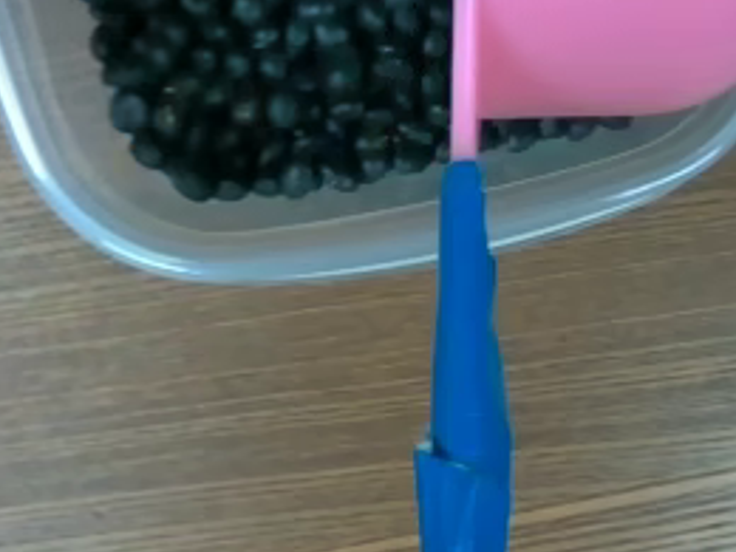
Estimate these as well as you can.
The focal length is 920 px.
[INFO] pixel x=510, y=159 depth estimate: 8.8 inches
[INFO] pixel x=236, y=428 distance to camera: 10.9 inches
[INFO] estimated 3D distance, pixel x=52, y=476 to pixel x=349, y=60: 6.0 inches
[INFO] depth reading for pixel x=431, y=151: 9.0 inches
[INFO] pixel x=52, y=476 depth from viewpoint: 11.0 inches
[INFO] further back: pixel x=349, y=60 or pixel x=587, y=358: Pixel x=587, y=358
[INFO] pixel x=431, y=151 distance from pixel x=510, y=159: 0.8 inches
[INFO] distance pixel x=567, y=244 to pixel x=587, y=358: 1.4 inches
